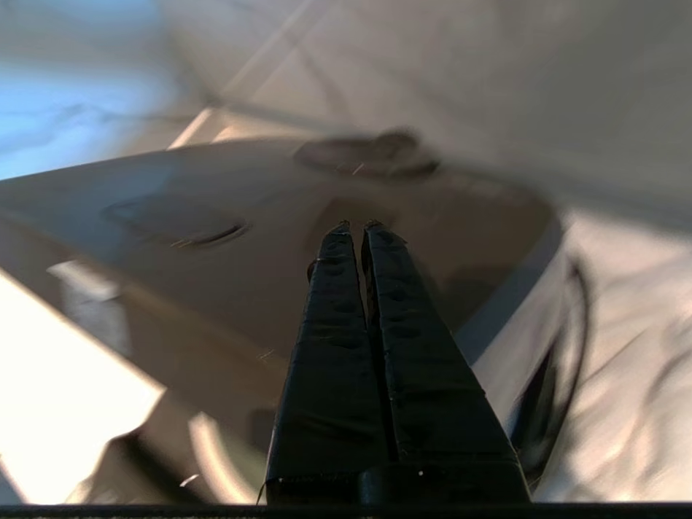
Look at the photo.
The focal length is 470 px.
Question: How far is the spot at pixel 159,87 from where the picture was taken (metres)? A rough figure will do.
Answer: 0.73 m

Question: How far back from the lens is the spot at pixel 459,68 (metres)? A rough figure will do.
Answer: 0.46 m

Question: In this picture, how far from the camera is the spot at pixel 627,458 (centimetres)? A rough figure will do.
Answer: 36 cm

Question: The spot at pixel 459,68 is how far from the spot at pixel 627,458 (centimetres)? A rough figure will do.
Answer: 37 cm

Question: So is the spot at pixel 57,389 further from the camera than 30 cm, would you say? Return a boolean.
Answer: true

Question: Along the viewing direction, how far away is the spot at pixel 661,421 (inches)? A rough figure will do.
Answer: 14 in

